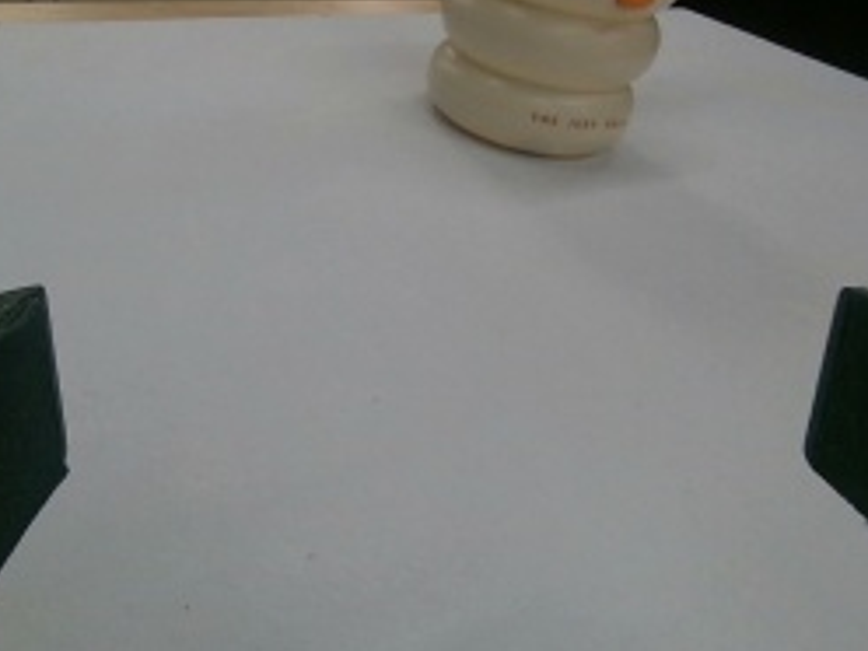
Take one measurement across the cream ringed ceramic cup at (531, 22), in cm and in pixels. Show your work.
Actual size ≈ 9.9 cm
Opposite edges: (443, 0), (656, 55)
Size in pixels = √((656 − 443)² + (55 − 0)²) = 220 px
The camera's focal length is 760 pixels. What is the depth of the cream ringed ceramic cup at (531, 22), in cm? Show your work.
Depth = focal length × actual size / size in pixels = 760 × 9.9 / 220 = 34.2 cm
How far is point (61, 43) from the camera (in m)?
0.377
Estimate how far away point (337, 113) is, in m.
0.360
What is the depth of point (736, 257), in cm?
30.4
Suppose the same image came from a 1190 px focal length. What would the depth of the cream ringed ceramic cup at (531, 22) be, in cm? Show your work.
Depth = focal length × actual size / size in pixels = 1190 × 9.9 / 220 = 53.5 cm
